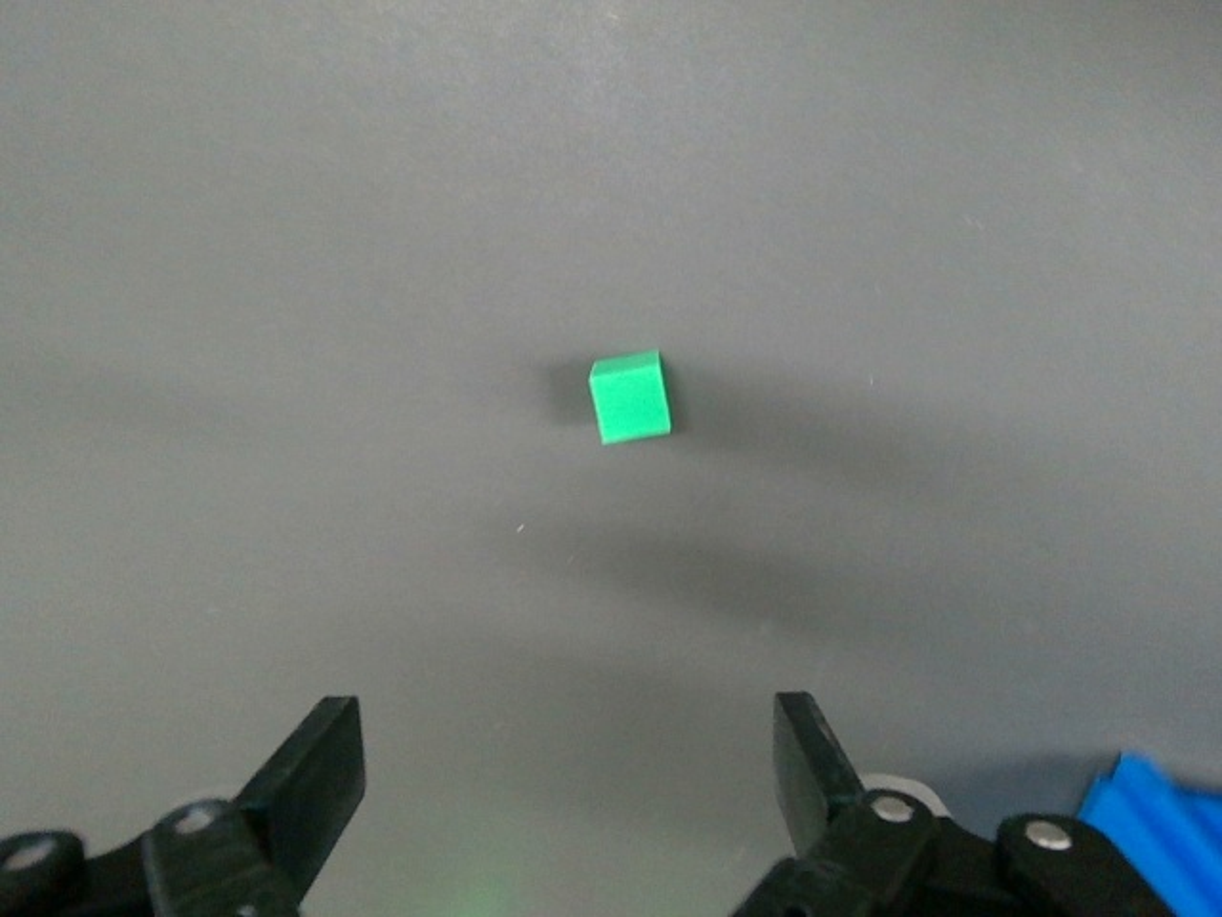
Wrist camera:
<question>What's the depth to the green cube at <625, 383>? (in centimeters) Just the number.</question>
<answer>36.9</answer>
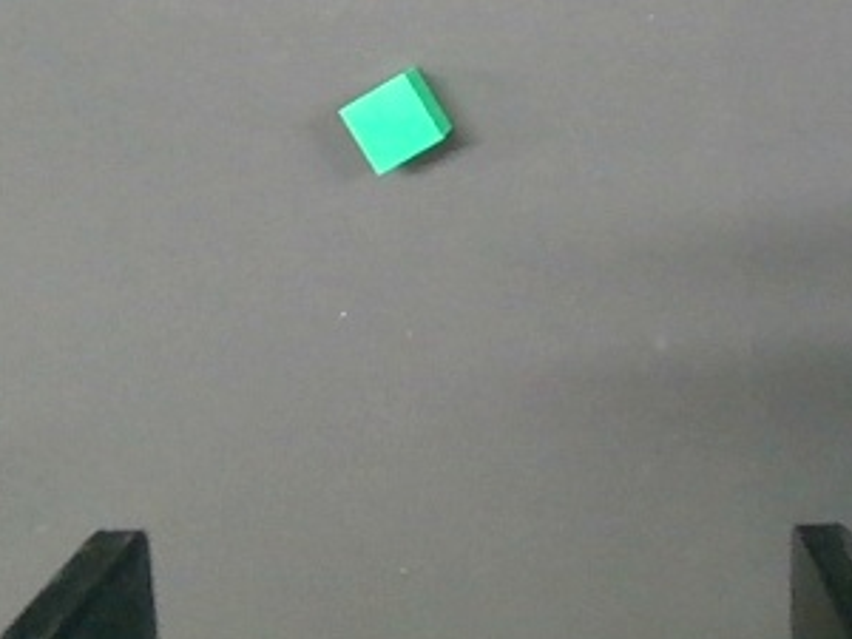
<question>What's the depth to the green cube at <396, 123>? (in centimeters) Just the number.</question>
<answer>50.5</answer>
